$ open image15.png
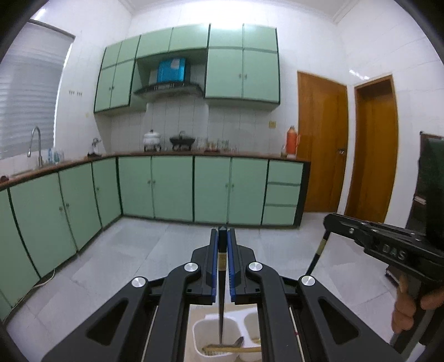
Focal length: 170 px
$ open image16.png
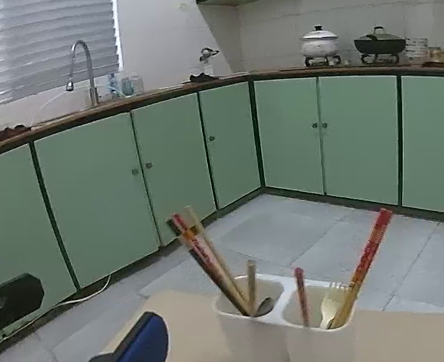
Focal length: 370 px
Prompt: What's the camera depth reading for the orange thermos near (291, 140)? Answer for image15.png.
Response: Approximately 1.65 m.

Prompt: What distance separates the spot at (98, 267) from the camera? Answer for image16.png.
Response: Its depth is about 1.62 m.

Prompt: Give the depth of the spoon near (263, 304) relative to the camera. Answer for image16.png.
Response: 0.37 m, roughly.

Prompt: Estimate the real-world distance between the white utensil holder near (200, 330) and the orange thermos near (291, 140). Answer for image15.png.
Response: Approximately 1.81 m.

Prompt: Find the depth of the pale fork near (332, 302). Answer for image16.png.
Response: It's roughly 0.37 m from the lens.

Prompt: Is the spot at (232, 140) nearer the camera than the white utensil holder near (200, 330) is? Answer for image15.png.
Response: no

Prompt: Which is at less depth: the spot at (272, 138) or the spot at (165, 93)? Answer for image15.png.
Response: That's the spot at (165, 93).

